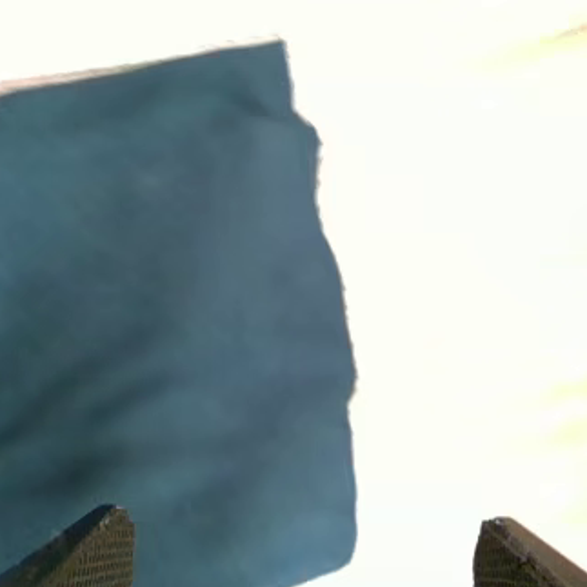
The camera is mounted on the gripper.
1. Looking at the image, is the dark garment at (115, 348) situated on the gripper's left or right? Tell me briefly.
Should be left.
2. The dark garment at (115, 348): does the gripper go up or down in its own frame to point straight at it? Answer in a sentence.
Go down.
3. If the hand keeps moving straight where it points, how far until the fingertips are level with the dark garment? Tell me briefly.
11.2 centimetres or so.
